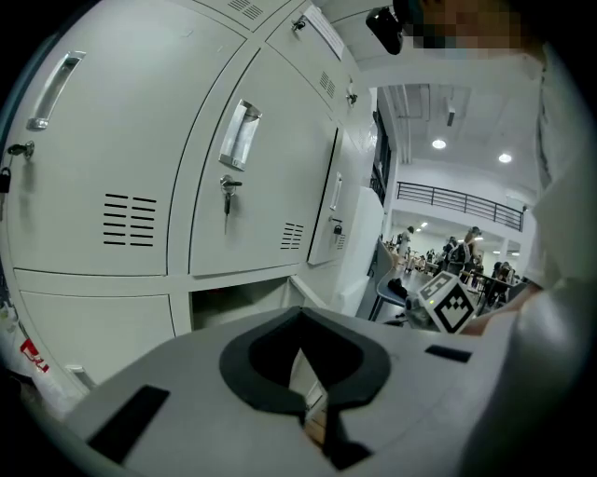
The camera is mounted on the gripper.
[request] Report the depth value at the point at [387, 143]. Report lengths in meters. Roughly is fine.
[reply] 4.27 m
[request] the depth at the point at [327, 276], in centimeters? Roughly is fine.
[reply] 54 cm
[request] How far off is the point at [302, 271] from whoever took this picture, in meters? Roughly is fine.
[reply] 0.40 m
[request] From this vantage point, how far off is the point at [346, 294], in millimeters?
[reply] 624 mm
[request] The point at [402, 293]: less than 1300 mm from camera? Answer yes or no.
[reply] Yes
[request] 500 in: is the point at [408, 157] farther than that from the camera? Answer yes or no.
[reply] No
